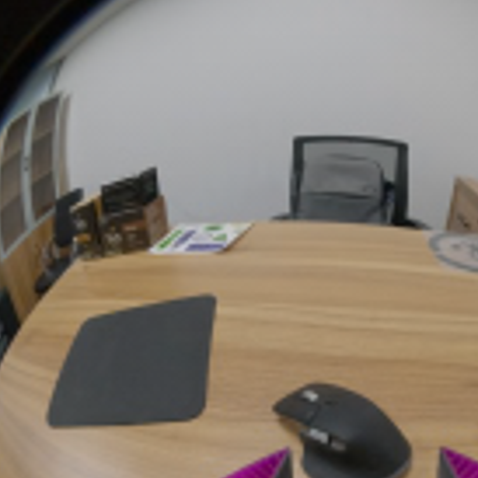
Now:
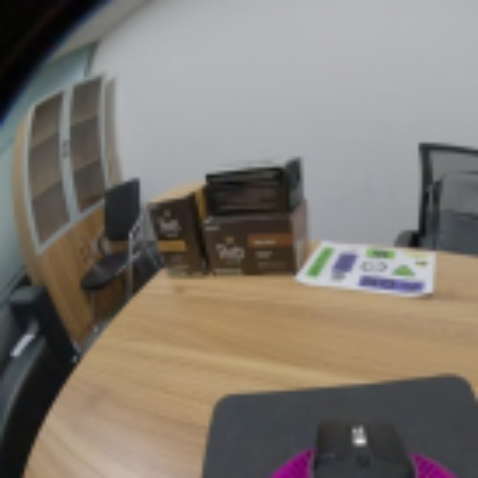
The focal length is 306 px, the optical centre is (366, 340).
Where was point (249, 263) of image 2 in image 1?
[124, 244]
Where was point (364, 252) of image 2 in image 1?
[202, 229]
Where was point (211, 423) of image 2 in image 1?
[76, 333]
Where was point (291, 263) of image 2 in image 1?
[147, 241]
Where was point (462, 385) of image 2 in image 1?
[211, 300]
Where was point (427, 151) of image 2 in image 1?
[301, 143]
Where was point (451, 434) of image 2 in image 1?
[186, 327]
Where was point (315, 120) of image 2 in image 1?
[227, 125]
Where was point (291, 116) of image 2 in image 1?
[207, 123]
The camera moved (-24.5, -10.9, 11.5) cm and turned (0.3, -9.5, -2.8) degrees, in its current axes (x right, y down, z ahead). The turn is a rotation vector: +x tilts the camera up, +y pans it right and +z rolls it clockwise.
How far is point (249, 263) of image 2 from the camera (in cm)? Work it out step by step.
Match in image 1: (124, 244)
Lens distortion: too large to triangulate
Depth ~ 43.5 cm
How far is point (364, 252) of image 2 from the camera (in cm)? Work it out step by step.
Match in image 1: (202, 229)
Lens distortion: too large to triangulate
Depth ~ 51.1 cm
